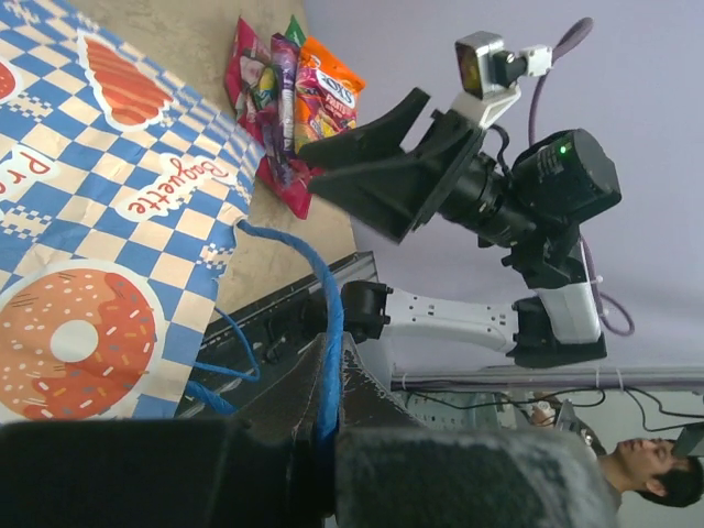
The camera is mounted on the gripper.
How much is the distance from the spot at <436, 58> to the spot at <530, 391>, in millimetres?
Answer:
They're about 660 mm apart.
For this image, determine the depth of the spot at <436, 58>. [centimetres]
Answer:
About 79.3 cm from the camera.
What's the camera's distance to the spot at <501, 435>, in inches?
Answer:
About 1.3 in.
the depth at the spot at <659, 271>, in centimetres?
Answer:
Approximately 71.2 cm.
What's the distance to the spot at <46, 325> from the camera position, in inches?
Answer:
5.0 in.
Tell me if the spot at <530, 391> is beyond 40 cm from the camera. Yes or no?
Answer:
yes
